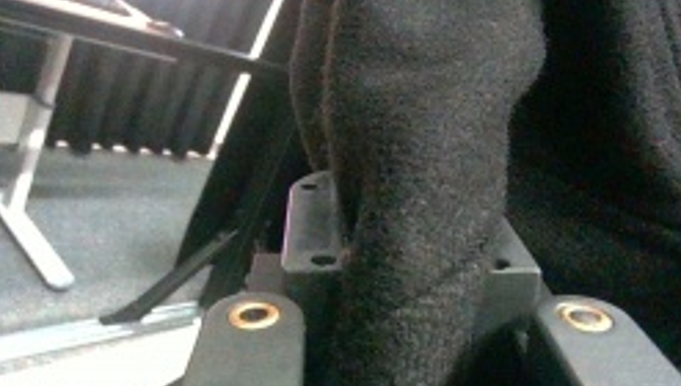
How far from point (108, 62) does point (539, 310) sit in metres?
2.405

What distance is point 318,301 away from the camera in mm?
83

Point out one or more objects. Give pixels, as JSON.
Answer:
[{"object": "cap", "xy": [516, 150]}]

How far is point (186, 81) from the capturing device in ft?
8.333

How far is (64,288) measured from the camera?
5.196ft

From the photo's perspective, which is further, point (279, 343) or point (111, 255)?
point (111, 255)

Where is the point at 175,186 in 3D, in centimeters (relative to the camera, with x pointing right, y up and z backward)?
(-69.5, 2.8, -250.2)

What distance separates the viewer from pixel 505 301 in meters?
0.080

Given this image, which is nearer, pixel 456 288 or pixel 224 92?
pixel 456 288

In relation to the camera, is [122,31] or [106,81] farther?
[106,81]

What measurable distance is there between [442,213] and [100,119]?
249.9cm

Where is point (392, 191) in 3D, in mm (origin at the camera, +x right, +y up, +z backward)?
(7, 0, -75)

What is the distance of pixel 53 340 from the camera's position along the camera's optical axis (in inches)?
55.86

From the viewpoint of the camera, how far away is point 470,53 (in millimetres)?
82

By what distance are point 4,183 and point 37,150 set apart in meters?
0.330

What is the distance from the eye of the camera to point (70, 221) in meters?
1.908

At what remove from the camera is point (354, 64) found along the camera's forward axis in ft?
0.270

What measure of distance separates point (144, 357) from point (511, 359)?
0.619m
